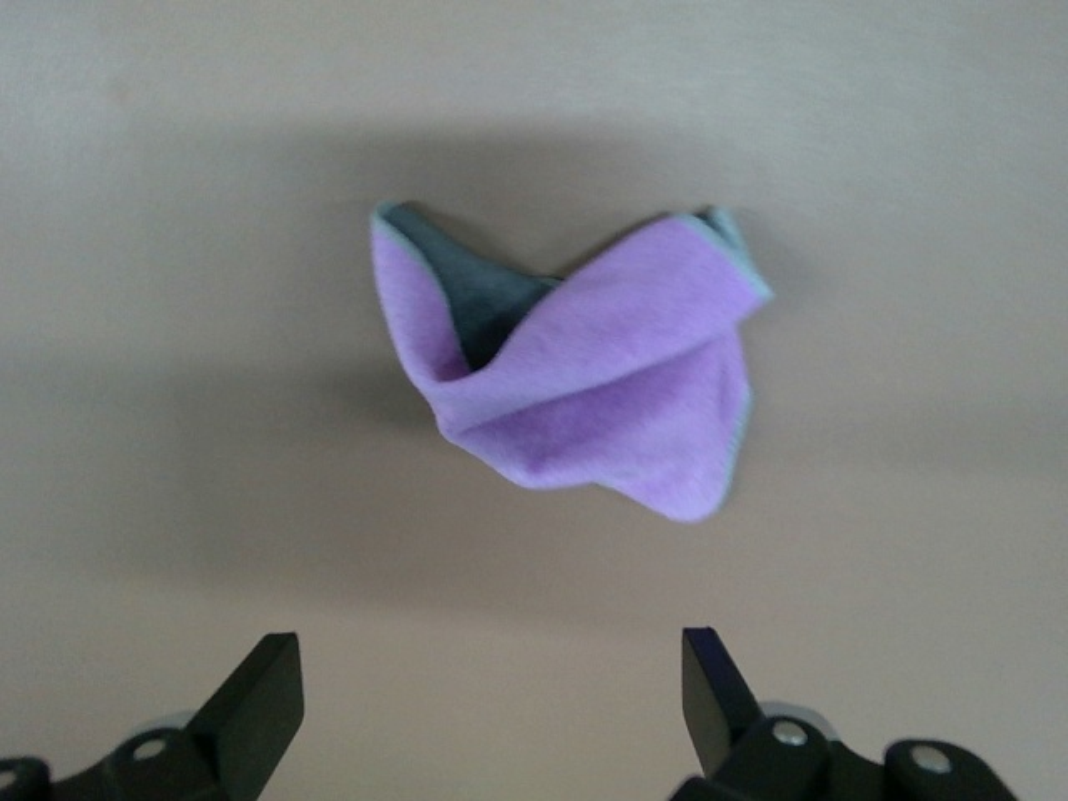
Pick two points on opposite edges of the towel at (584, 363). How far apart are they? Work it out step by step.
True size ≈ 14.9 cm
Edges: (400, 360), (742, 366)
Size in the image = sqrt((742 - 400)^2 + (366 - 360)^2) = 342 px
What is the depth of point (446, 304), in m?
0.265
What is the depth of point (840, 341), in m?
0.289
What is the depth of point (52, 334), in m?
0.325
